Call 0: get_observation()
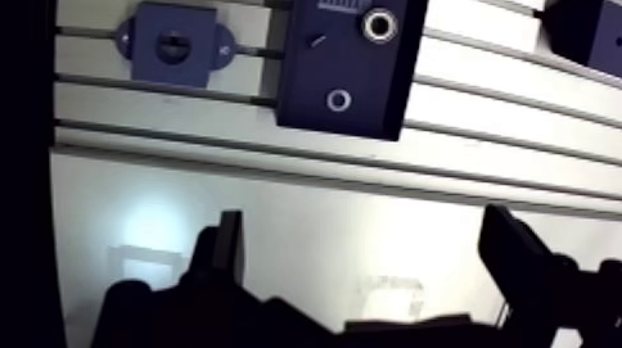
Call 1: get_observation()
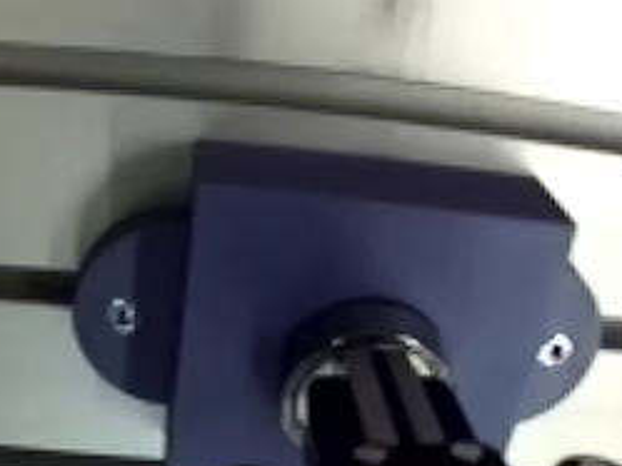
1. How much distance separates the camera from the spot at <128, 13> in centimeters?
Roughly 18.1 centimetres
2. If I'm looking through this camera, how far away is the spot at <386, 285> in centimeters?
Roughly 18.7 centimetres
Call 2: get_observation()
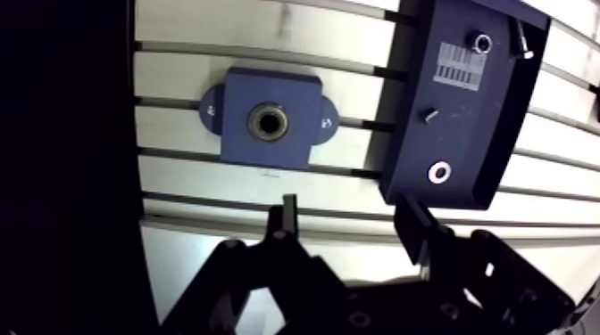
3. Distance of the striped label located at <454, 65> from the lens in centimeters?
Roughly 26.6 centimetres
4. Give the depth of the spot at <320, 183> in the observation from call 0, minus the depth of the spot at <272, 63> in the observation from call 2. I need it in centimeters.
26.1 centimetres
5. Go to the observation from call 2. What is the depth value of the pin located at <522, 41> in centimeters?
Roughly 24.2 centimetres
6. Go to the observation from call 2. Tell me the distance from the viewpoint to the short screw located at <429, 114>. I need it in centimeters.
Roughly 28.3 centimetres
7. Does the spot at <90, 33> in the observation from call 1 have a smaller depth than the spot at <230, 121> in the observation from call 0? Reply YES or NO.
YES
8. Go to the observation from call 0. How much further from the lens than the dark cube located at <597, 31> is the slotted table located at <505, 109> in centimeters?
Roughly 10.3 centimetres
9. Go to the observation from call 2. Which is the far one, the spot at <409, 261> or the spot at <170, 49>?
The spot at <409, 261>
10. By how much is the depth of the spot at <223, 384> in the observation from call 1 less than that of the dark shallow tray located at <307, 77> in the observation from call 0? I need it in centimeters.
29.0 centimetres
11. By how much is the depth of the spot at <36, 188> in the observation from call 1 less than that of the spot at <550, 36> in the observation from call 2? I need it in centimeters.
5.8 centimetres
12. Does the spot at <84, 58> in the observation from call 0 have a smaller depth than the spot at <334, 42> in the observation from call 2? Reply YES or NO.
NO
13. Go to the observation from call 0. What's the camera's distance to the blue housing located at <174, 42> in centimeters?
Roughly 45.3 centimetres
